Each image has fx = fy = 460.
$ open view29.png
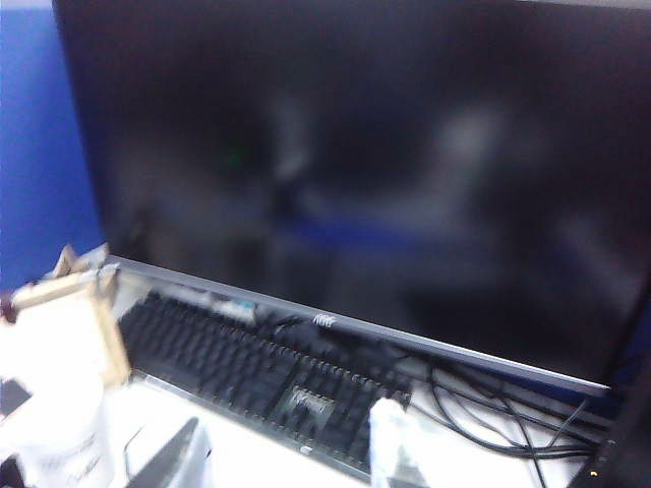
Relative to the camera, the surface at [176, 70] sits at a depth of 47 cm.
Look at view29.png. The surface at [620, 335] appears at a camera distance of 45 cm.
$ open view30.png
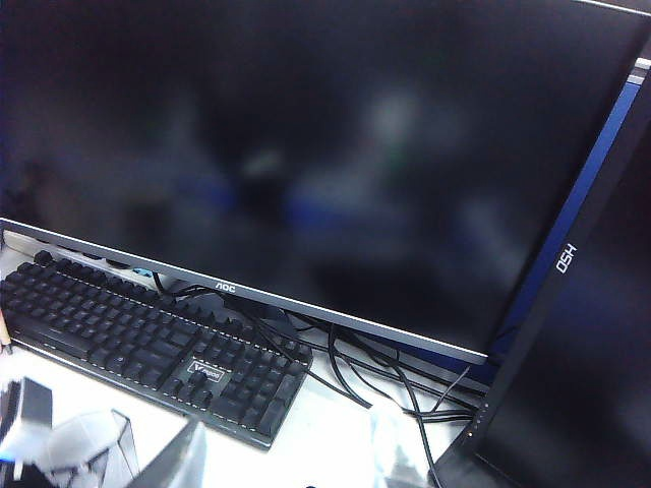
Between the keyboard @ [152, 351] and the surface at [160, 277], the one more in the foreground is the keyboard @ [152, 351].
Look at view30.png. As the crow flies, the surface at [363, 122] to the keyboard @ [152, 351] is 38 cm.
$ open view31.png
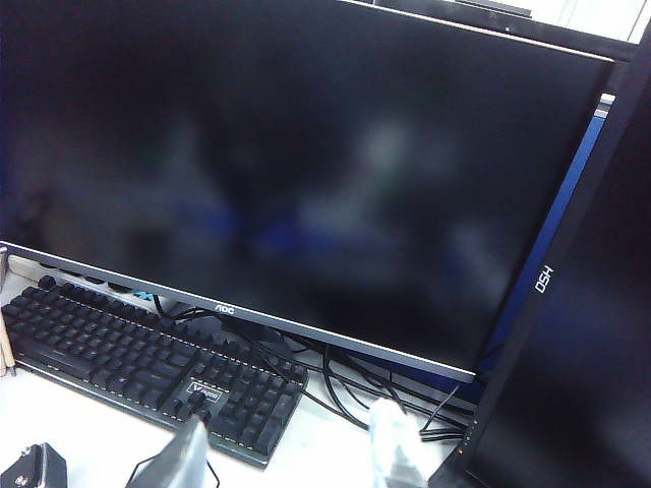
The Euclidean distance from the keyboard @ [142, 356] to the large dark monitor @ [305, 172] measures 34 cm.
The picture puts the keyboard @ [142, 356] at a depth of 60 cm.
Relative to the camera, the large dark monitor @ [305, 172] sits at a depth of 48 cm.
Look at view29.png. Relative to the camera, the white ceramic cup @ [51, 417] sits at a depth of 42 cm.
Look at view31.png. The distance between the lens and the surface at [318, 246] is 51 cm.
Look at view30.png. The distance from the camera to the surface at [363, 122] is 42 cm.
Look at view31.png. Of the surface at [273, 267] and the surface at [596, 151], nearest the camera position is the surface at [596, 151].
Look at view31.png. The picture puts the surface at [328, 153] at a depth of 46 cm.
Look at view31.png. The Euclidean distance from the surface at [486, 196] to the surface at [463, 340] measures 17 cm.
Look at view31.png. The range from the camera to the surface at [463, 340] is 53 cm.
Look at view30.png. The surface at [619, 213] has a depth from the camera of 37 cm.
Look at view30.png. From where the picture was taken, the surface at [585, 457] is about 45 cm away.
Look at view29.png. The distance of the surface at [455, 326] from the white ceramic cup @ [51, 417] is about 40 cm.
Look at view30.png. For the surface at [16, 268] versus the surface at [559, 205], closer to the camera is the surface at [559, 205].
